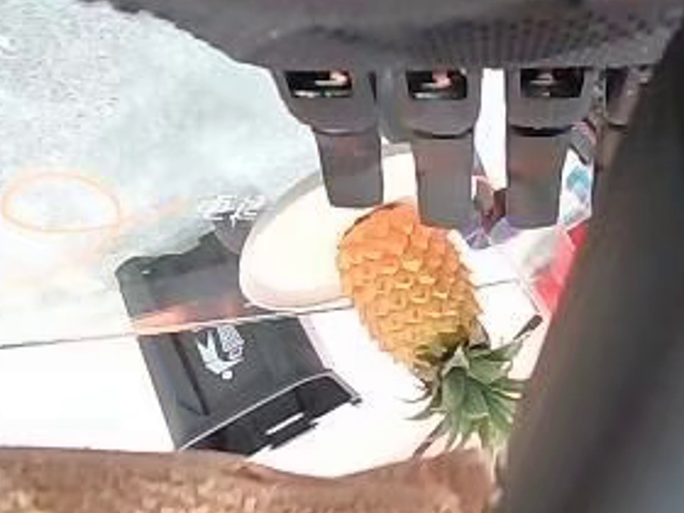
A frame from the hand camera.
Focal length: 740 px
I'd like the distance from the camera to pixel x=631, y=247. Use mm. Roughly 57 millimetres
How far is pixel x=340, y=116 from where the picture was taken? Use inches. Roughly 5.9 inches
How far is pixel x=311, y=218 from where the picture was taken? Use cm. Roughly 58.6 centimetres
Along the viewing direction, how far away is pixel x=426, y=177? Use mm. Roughly 167 millimetres
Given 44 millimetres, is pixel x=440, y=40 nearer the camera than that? No
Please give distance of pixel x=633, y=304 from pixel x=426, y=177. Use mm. Roughly 111 millimetres
